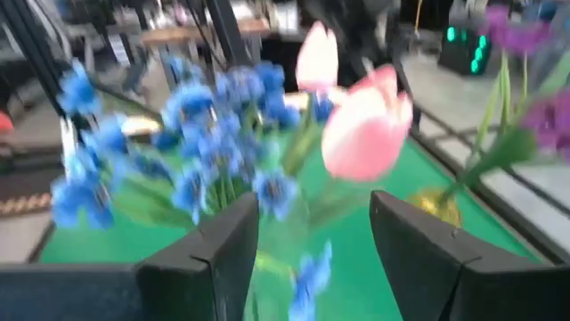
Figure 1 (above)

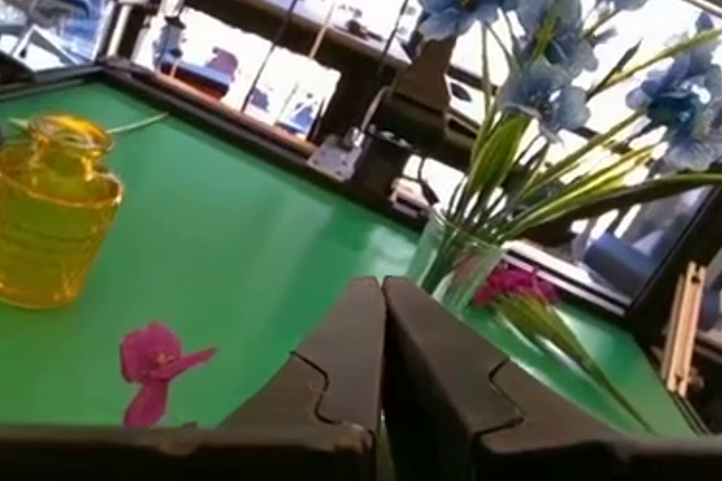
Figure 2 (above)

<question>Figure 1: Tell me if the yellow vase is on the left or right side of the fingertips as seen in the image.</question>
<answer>Right</answer>
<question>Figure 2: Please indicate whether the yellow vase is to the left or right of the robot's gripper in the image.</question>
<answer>Left</answer>
